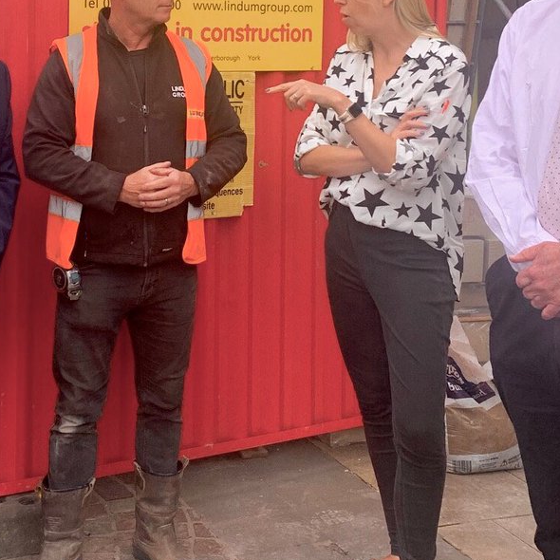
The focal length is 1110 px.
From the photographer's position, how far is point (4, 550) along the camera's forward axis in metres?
4.18

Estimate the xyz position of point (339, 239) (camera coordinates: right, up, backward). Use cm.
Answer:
(19, 13, -365)

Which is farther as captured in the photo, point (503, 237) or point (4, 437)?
point (4, 437)

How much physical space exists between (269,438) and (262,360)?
1.21 ft

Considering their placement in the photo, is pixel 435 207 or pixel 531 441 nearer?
pixel 531 441

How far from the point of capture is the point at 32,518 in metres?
4.21

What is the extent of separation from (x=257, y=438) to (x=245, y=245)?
0.89m

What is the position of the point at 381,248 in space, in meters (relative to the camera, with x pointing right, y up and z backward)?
(0.31, 0.10, -3.49)

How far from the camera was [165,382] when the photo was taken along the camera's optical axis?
13.1 ft

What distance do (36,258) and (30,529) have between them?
105 cm

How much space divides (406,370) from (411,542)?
0.60m

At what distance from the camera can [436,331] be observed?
11.5 feet

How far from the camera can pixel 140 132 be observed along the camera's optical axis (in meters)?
3.73

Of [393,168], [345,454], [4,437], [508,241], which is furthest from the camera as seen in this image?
[345,454]

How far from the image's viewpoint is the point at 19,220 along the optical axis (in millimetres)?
4117

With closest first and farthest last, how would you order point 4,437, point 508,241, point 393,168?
point 508,241
point 393,168
point 4,437

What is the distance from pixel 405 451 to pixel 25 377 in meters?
1.56

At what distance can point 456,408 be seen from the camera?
16.8ft

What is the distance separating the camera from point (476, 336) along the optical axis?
6.75 m

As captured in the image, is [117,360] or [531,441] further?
[117,360]

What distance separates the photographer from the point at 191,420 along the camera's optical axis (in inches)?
190

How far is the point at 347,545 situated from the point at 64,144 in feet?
6.29

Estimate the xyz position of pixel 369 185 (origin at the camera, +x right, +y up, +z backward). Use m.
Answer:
(0.28, 0.29, -3.49)
